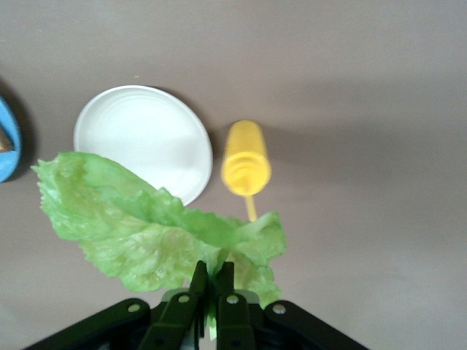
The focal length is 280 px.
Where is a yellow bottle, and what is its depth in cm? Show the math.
Pixel: (246, 161)
Edges: (221, 165), (271, 174)
Size in pixels = sqrt((271 - 221)^2 + (174 - 165)^2) = 51 px
Actual size: about 5.2 cm
Distance from the camera = focal length * actual size / size in pixels = 280 * 5.2 / 51 = 28.5 cm
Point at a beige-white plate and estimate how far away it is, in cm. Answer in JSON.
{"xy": [142, 141], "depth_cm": 42.0}
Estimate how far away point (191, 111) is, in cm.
40.3
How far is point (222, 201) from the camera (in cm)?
46.7
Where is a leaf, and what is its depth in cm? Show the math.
Pixel: (157, 226)
Edges: (41, 199), (273, 274)
Size in pixels = sqrt((273 - 41)^2 + (274 - 199)^2) = 244 px
Actual size: about 14.0 cm
Distance from the camera = focal length * actual size / size in pixels = 280 * 14.0 / 244 = 16.1 cm
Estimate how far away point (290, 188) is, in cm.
45.1
